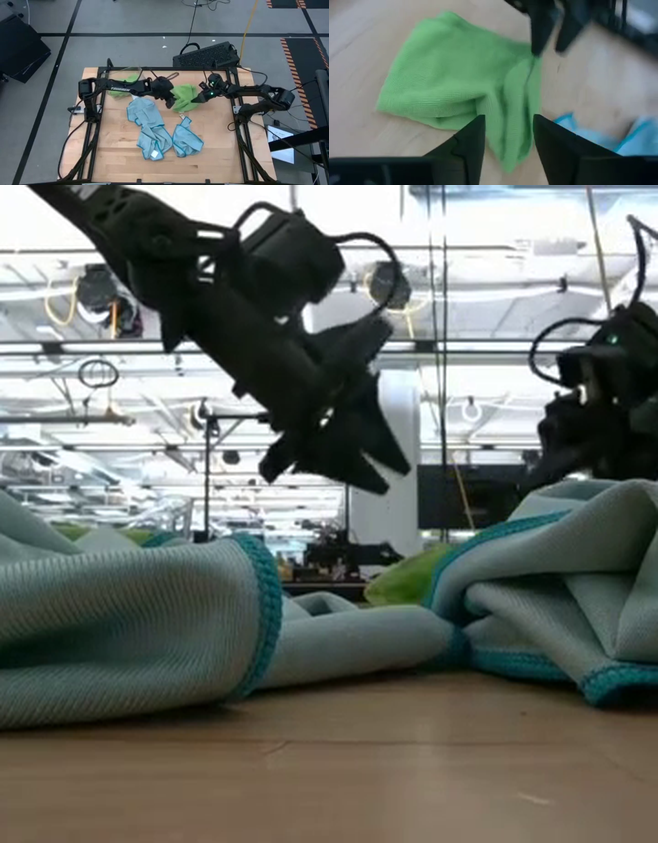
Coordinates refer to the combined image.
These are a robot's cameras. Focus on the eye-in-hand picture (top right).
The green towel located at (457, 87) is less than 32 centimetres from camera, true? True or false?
true
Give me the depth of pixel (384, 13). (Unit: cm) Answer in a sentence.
The distance from the camera to pixel (384, 13) is 23.0 centimetres.
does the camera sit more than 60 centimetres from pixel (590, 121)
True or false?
false
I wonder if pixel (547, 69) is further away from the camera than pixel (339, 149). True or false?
true
